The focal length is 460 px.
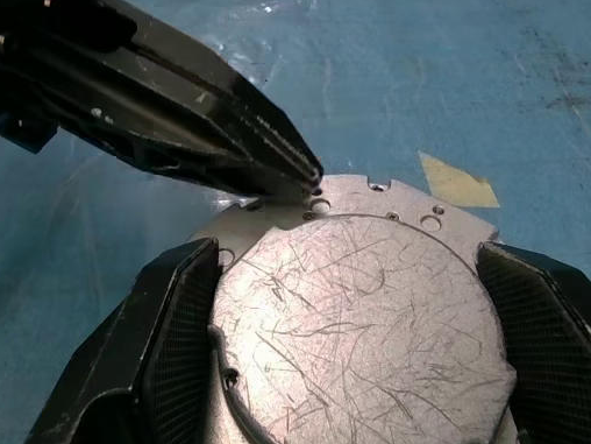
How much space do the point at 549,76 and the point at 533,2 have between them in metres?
0.085

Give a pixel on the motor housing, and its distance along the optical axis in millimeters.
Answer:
(396, 197), 112 millimeters

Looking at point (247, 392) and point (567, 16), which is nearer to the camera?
point (247, 392)

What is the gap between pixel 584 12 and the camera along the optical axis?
10.86 inches

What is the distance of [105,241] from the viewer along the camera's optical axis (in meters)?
0.153

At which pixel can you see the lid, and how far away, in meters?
(355,329), 0.084 meters

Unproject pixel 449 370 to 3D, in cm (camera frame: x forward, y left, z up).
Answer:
(7.9, -2.6, -2.5)

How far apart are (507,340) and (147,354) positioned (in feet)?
0.205

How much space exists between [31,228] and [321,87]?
0.135 meters

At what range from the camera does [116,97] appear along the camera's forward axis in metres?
0.097

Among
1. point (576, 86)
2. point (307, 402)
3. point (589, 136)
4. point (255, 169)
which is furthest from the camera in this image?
point (576, 86)

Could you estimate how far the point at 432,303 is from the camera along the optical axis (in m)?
0.087

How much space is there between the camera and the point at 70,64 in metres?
0.097

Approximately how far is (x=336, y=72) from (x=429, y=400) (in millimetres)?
179

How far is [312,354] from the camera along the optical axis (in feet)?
0.264

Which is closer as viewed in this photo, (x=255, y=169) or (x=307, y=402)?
(x=307, y=402)

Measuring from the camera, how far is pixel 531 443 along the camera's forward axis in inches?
2.91

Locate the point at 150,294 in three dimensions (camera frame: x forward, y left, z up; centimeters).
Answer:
(7.5, 2.4, -1.2)

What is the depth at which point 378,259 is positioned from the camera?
0.095 meters
